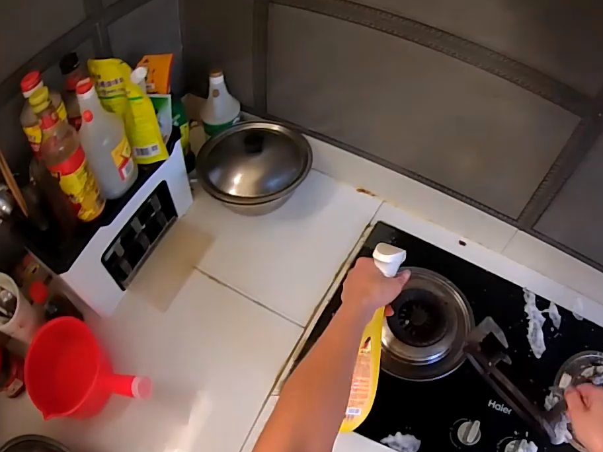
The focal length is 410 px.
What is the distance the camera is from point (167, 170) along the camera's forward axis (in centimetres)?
72.5

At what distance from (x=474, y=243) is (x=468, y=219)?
0.206 ft

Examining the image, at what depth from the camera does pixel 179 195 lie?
2.630 feet

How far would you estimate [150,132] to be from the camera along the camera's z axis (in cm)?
64.1

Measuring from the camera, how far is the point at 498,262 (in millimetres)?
745

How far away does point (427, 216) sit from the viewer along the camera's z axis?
2.746 feet

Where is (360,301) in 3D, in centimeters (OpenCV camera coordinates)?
(6.5, 8.3, 43.9)

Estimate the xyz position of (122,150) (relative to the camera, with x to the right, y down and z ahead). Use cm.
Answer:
(-29.7, -12.6, 60.8)

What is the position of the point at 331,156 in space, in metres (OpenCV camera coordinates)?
(0.063, -0.156, 0.904)

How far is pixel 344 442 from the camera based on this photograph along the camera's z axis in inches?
22.73

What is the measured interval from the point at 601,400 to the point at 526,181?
0.411 meters

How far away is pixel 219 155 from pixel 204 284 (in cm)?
25.3

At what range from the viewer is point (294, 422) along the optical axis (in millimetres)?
296

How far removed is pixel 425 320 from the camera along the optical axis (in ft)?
2.164

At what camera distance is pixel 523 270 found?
29.02 inches
